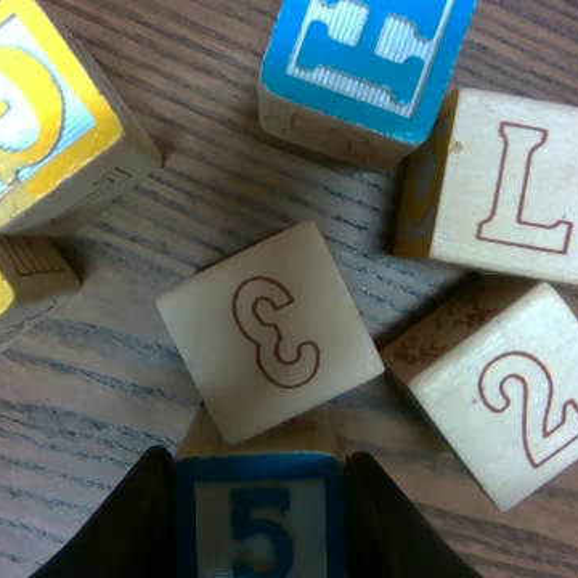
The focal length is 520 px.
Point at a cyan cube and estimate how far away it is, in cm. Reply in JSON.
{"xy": [363, 53], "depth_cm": 8.5}
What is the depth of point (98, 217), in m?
0.116
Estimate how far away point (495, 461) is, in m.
0.089
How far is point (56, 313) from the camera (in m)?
0.118
